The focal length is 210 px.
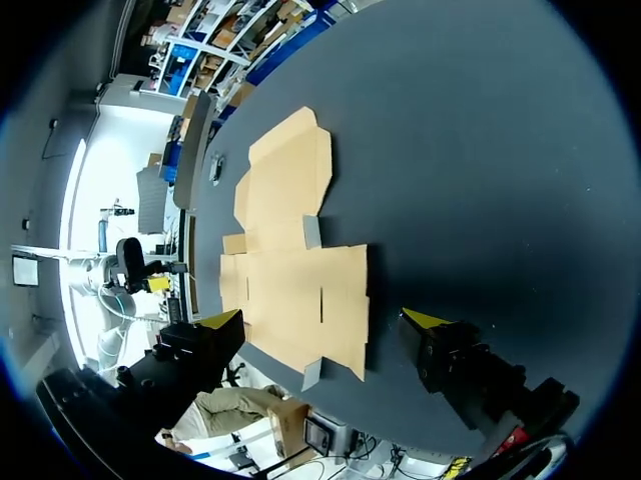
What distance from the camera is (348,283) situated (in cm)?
22.0

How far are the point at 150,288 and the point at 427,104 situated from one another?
1.588 feet

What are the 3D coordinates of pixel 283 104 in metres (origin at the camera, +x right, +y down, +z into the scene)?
(-0.075, -0.262, 0.342)

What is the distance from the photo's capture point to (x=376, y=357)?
0.622ft

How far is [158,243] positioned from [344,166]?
321.6 cm

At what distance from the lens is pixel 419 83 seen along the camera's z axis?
0.544 feet

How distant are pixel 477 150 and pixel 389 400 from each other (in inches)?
10.24

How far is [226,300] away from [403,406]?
0.388 meters

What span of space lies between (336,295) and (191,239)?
4.724 feet

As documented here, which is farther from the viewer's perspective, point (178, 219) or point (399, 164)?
point (178, 219)

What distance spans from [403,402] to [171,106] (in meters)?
4.047

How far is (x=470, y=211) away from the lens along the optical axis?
14.1 cm

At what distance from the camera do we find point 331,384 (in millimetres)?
226

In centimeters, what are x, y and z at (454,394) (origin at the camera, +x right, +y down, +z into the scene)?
(4.5, 5.3, 4.7)

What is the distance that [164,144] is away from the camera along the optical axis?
8.121 ft

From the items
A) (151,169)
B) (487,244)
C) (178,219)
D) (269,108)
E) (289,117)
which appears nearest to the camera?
(487,244)

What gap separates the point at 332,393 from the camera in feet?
0.736

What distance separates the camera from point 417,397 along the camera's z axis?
0.496ft

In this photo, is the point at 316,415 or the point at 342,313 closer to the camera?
the point at 342,313

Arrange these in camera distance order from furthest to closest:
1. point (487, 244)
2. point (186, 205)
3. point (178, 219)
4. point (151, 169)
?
point (151, 169) → point (186, 205) → point (178, 219) → point (487, 244)

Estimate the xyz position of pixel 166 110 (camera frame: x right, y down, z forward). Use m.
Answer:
(-2.511, -2.094, 2.203)

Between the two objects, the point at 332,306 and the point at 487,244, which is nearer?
the point at 487,244

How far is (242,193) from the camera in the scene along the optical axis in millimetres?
401
